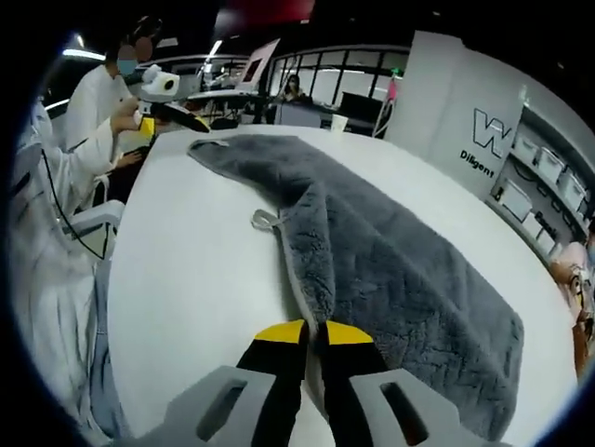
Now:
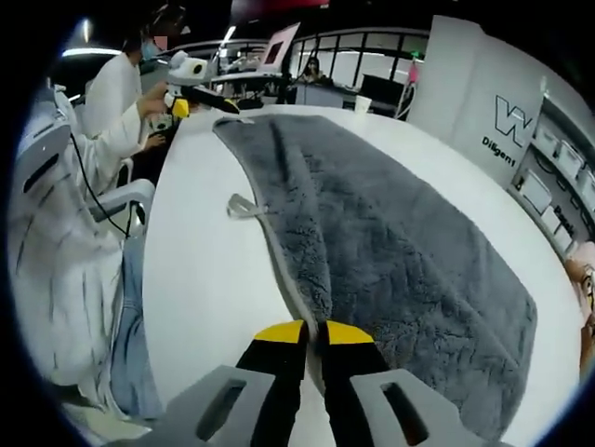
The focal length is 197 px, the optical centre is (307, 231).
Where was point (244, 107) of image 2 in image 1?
[217, 127]
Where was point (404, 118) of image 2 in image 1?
[382, 136]
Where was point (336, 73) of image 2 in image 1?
[315, 91]
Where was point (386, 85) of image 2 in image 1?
[365, 102]
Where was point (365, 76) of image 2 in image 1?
[345, 94]
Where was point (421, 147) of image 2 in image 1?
[398, 166]
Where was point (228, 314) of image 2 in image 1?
[187, 359]
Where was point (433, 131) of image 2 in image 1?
[411, 148]
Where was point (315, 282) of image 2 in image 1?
moved
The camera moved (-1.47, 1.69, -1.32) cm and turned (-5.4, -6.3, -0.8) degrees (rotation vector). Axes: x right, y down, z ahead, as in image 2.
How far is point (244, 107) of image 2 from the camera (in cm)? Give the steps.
In image 1: (217, 127)
Lens distortion: too large to triangulate
Depth ≈ 55.1 cm
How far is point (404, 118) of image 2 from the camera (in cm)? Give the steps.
In image 1: (382, 136)
Lens distortion: too large to triangulate
Depth ≈ 223.3 cm
